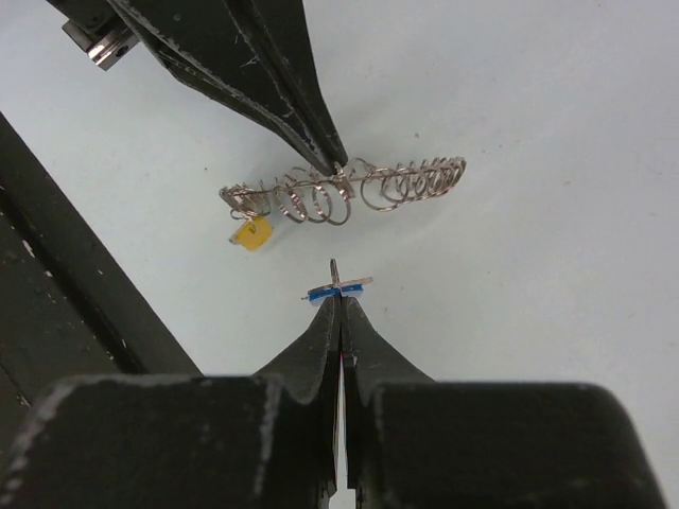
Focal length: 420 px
Query: Looking at this photo, what's the depth of the spot at pixel (360,104)?
Result: Approx. 340 mm
Query: Give me the range from the camera to the spot at pixel (62,328).
Result: Approx. 299 mm
Query: What is the depth value of the spot at pixel (588,256)?
Result: Approx. 336 mm
Query: Checking: how far is the spot at pixel (230,407) from my camera right now?
Result: Approx. 33 mm
